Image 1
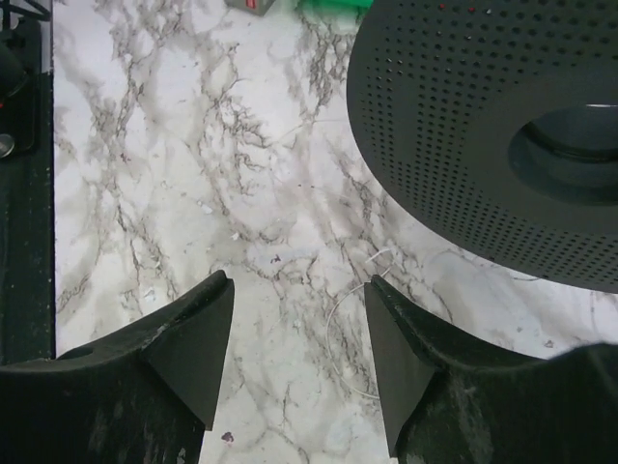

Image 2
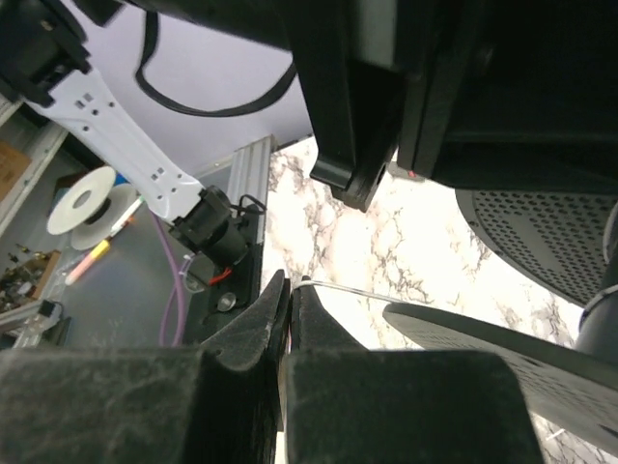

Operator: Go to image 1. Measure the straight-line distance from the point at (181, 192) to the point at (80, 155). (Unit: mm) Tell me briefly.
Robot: Somewhere around 127mm.
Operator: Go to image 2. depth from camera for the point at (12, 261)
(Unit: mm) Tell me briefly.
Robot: Roughly 2048mm from the viewpoint.
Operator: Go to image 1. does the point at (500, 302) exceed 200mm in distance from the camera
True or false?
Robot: true
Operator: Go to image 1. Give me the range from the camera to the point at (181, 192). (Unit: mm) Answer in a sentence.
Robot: The camera is 381mm from the point at (181, 192).
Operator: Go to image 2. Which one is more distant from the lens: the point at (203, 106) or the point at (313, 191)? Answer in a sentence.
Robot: The point at (203, 106) is further.
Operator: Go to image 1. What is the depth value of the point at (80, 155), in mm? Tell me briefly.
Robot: About 403mm.
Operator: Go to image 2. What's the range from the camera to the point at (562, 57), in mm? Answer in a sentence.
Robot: It's 70mm away.
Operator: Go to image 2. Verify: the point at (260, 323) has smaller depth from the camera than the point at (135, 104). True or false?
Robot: true
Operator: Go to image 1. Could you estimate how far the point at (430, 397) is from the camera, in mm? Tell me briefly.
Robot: Approximately 67mm.
